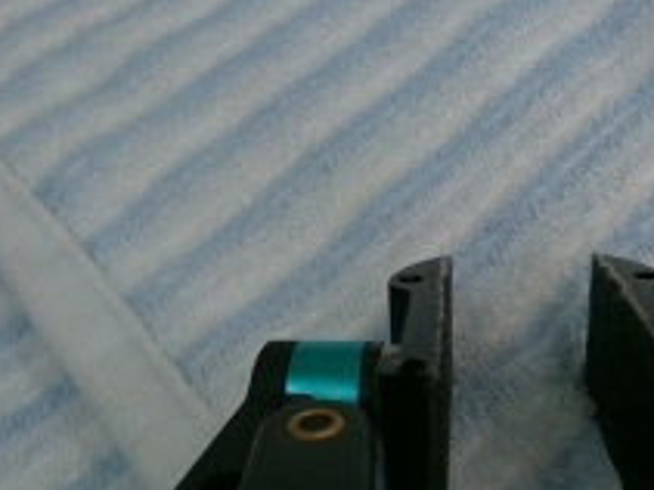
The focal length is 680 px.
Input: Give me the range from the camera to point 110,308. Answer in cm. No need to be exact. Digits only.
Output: 14
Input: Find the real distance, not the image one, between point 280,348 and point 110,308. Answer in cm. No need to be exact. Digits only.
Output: 7
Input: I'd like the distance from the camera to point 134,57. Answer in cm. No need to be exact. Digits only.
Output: 18
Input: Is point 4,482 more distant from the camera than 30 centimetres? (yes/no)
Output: No
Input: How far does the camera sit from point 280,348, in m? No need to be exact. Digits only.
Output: 0.09
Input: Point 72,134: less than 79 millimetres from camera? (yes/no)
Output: No
